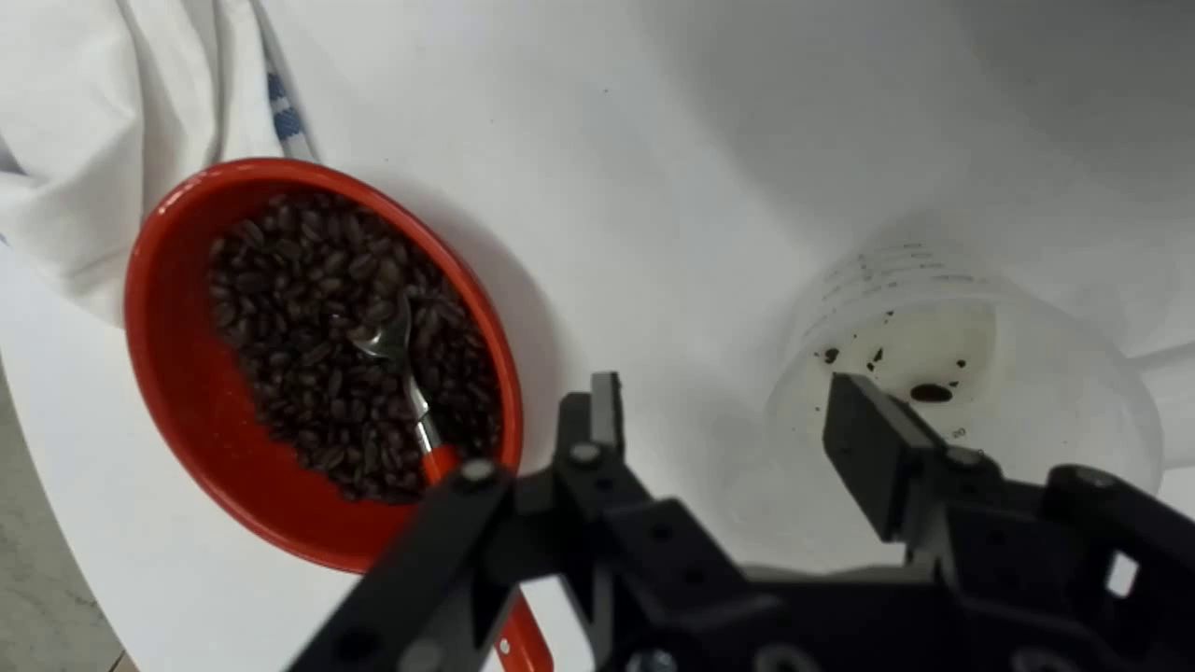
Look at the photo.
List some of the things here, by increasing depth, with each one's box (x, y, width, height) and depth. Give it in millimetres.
1. clear plastic measuring cup: [766, 235, 422, 333], 226 mm
2. dark coffee bean: [343, 213, 21, 37], 249 mm
3. dark coffee bean: [300, 211, 23, 32], 254 mm
4. dark coffee bean: [234, 219, 31, 29], 259 mm
5. dark coffee bean: [347, 254, 32, 28], 261 mm
6. white cloth towel: [0, 0, 311, 326], 262 mm
7. dark coffee bean: [235, 271, 37, 22], 271 mm
8. dark coffee bean: [362, 301, 33, 25], 274 mm
9. red bowl: [124, 159, 399, 413], 286 mm

